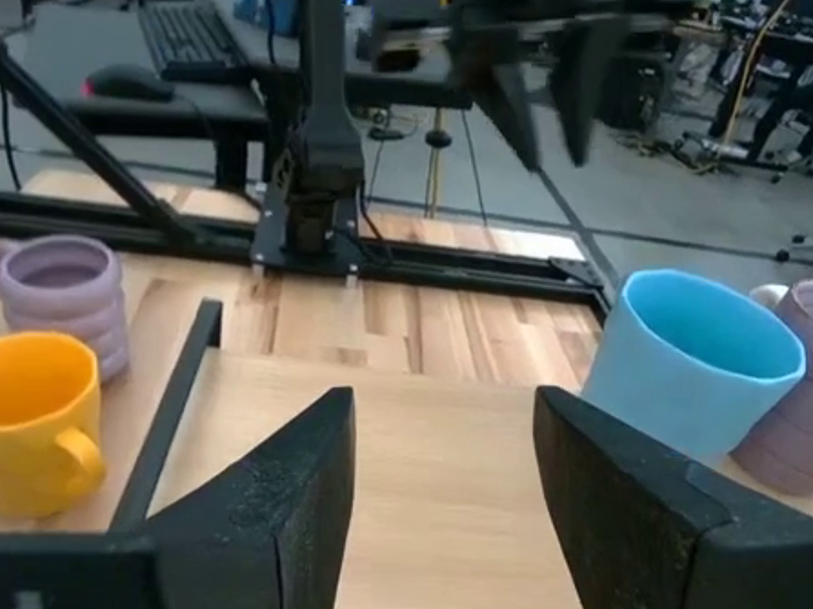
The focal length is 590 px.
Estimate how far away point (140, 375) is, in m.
0.516
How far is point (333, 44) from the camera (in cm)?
59.5
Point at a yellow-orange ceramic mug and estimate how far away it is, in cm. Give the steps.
Location: (19, 386)
Opposite edges: (12, 335), (24, 516)
Size in pixels = sqrt((24 - 12)**2 + (516 - 335)**2) = 181 px
Real size ~ 11.9 cm
Distance from the camera = focal length * real size / size in pixels = 590 * 11.9 / 181 = 38.8 cm
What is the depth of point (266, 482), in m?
0.068
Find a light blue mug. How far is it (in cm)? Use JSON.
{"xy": [697, 366], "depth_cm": 25.9}
